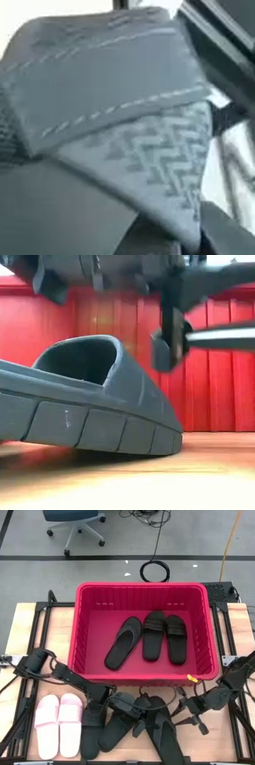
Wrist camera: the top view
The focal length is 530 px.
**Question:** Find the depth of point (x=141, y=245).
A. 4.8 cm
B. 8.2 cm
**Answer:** B.

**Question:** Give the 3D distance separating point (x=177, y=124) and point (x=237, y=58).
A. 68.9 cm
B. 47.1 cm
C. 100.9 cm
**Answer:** B.

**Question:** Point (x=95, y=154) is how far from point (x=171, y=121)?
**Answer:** 1.5 cm.

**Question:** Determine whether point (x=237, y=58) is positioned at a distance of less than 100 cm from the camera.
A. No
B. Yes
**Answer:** B.

